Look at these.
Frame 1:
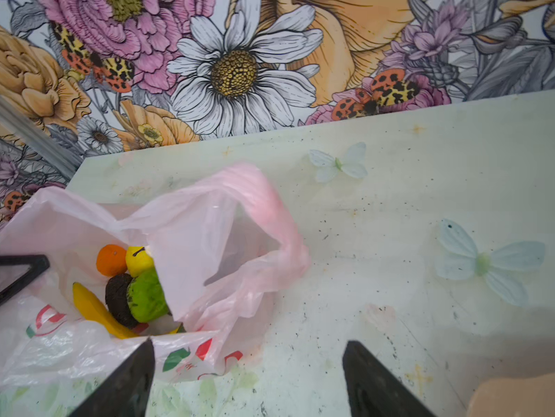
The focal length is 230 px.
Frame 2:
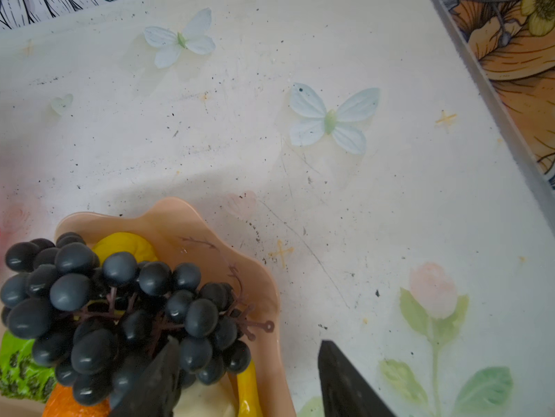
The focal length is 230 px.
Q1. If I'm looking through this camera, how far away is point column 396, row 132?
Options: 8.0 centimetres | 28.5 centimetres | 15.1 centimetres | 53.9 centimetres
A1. 28.5 centimetres

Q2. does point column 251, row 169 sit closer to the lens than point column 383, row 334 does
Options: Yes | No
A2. No

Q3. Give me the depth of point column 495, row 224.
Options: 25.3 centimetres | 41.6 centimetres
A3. 25.3 centimetres

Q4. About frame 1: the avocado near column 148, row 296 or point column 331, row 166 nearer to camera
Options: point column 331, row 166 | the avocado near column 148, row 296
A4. the avocado near column 148, row 296

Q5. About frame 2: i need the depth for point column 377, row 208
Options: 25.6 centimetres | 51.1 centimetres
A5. 25.6 centimetres

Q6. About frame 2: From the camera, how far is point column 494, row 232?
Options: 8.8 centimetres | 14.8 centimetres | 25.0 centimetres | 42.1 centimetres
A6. 25.0 centimetres

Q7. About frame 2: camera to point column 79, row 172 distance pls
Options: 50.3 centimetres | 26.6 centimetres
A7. 26.6 centimetres

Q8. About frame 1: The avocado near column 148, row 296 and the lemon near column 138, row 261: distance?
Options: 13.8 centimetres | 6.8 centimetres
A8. 6.8 centimetres

